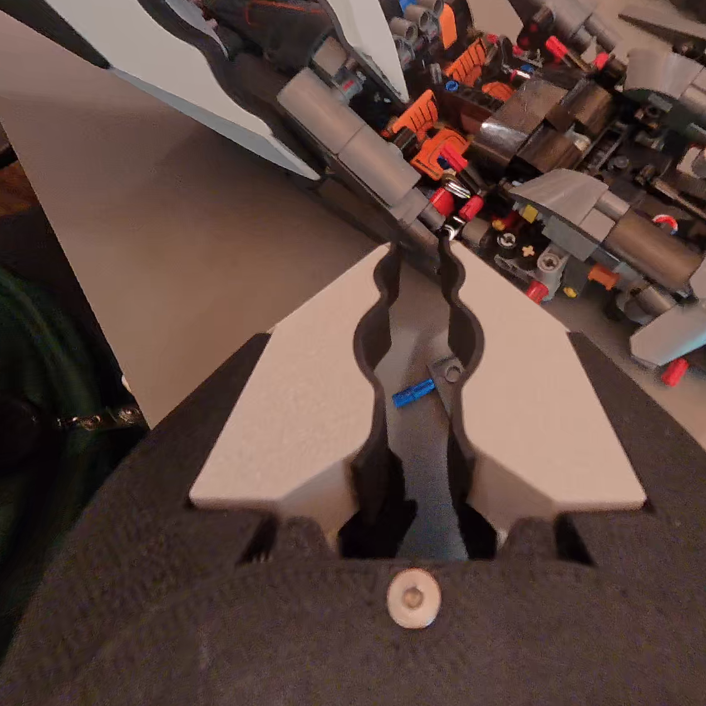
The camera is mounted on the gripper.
Say the depth of the point at x=253, y=481. In centimetres, please.
7.2 cm
the point at x=493, y=294 or the point at x=439, y=551 nearer to camera
the point at x=493, y=294
Please verify whether the lens is less than 9 cm from the point at x=516, y=96. True or false?
false
When you look at this photo, can you tell me which of the two, the point at x=573, y=109 or the point at x=260, y=307, is positioned farther away from the camera that took it?
the point at x=260, y=307
Let me know the depth of the point at x=459, y=353. In centimetres, please.
10.7 cm
How far is it from the point at x=516, y=96 over to the point at x=493, y=294? In centimetres, please.
9.0 cm
Measure the straight-line distance from the point at x=253, y=481 to the point at x=573, y=109. In centimetres, please.
14.8 cm
